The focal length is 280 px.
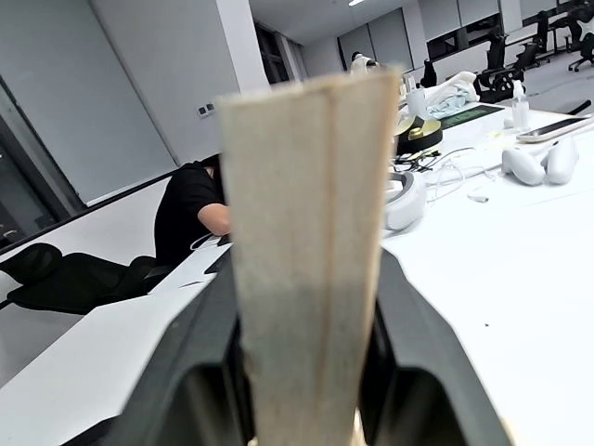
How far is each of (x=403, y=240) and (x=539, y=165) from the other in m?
0.28

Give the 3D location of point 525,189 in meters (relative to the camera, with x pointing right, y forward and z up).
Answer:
(0.405, 0.513, 0.084)

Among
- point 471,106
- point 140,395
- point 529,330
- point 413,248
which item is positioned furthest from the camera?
point 471,106

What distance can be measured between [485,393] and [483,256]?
40.7 centimetres

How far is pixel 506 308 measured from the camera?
306mm

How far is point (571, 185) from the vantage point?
466mm

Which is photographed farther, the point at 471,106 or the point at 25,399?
the point at 471,106

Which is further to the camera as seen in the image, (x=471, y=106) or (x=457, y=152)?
(x=471, y=106)

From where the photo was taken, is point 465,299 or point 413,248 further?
point 413,248

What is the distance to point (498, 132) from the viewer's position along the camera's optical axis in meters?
0.87

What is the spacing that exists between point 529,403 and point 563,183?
0.43 meters

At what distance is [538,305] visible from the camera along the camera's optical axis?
0.29 metres

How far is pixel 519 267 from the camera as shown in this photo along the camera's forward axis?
35.1cm

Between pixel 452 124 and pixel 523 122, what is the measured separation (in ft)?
1.31

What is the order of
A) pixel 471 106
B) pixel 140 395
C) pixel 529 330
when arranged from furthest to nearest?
pixel 471 106, pixel 529 330, pixel 140 395

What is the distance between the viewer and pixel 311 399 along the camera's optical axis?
0.06 meters

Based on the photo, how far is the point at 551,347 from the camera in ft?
0.82

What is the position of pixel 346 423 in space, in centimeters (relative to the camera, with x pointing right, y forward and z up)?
(1.0, 6.6, -4.4)

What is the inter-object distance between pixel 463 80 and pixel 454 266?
1437mm

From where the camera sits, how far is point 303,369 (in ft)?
0.20

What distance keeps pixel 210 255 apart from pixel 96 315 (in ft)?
1.04

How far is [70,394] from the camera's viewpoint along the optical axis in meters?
0.46

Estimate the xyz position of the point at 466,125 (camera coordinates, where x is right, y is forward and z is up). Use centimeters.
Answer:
(63.5, 109.9, 42.5)
